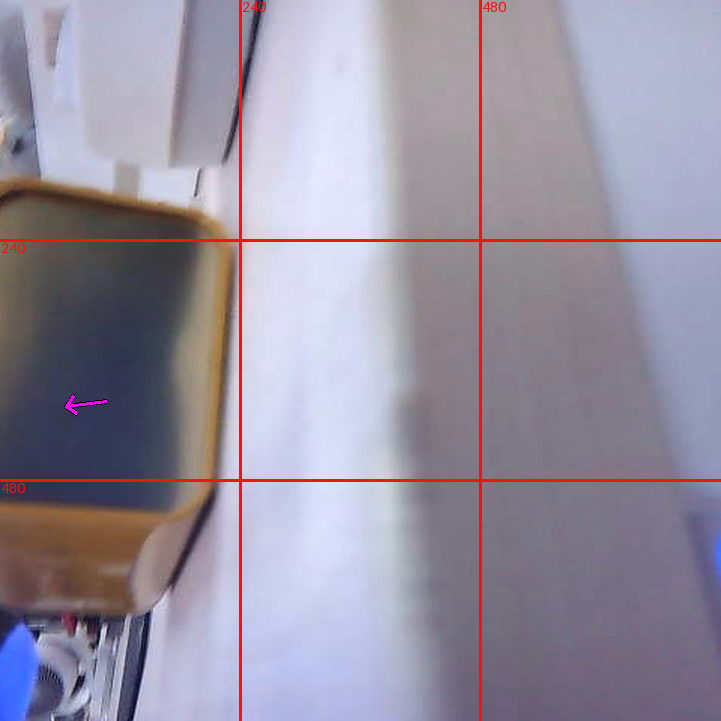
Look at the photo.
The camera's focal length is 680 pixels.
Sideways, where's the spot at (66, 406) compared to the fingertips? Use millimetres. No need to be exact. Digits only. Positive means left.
55
